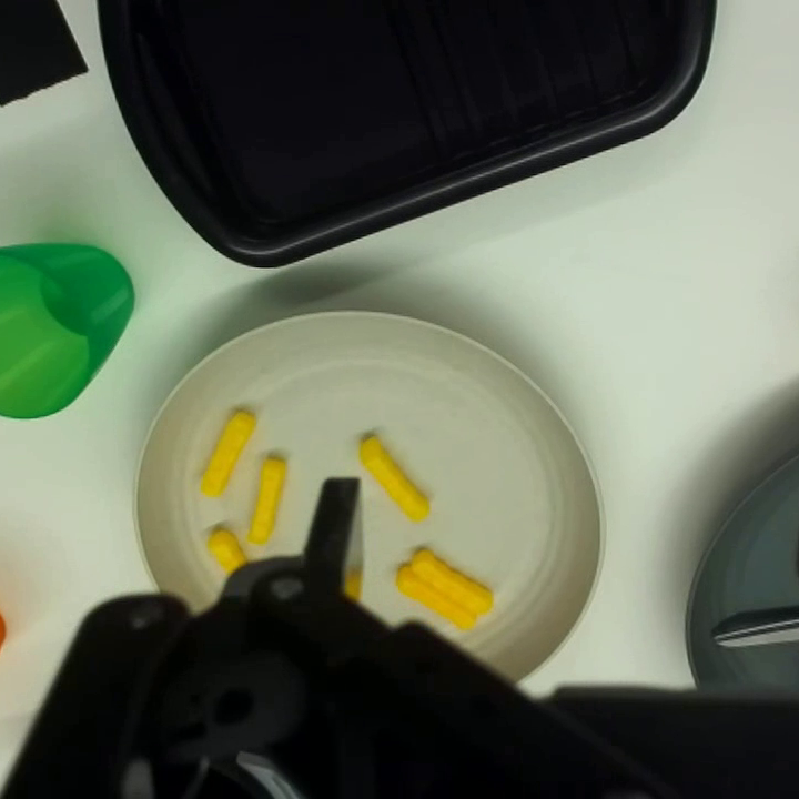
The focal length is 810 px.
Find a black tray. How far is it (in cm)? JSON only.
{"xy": [330, 114], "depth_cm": 37.8}
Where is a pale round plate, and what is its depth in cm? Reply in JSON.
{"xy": [340, 375], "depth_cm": 42.5}
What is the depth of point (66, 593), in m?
0.505
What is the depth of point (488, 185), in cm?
36.4
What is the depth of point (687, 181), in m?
0.378
